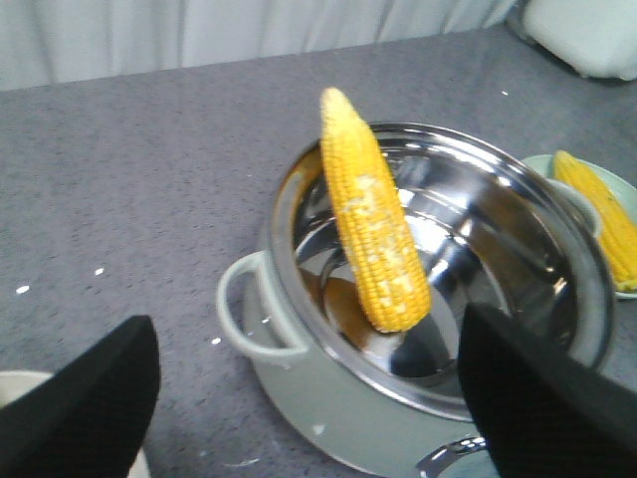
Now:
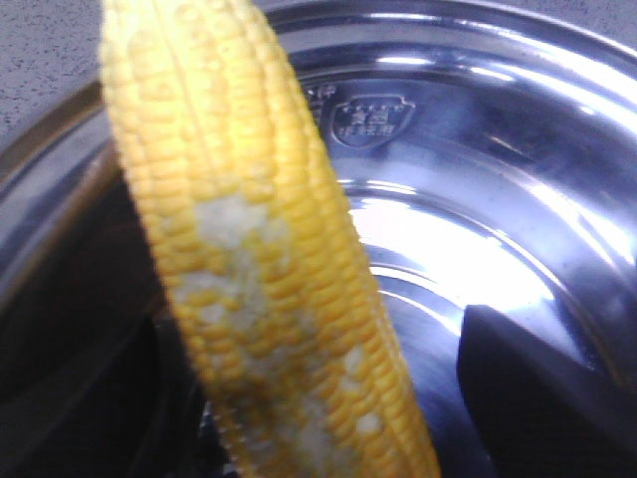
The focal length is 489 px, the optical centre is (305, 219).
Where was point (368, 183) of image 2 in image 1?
hidden
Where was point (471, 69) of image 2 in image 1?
[428, 149]
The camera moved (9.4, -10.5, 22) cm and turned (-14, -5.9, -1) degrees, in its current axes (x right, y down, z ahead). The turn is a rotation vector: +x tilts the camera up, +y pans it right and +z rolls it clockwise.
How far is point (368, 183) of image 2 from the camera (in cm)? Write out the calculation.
Match in image 1: hidden, so can't triangulate
Depth by eye: about 18.3 cm
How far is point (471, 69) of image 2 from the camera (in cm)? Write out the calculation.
Match in image 1: (428, 149)
Lens distortion: small
With the camera's turn undone = (428, 149) rotated by (14, 5.9, 1) degrees = (497, 18)
Parallax in y = 18 - 69 = -51 px
Pixels from centre = 18 - 219 = -201 px
Depth = (focal length * move down - pixels from centre * move ahead) / parallax = (489 * (-10.5) - (-201) * 22) / (-51) = (-5134.5 - (-4422)) / (-51) = -712.5 / (-51) = 14.0 cm
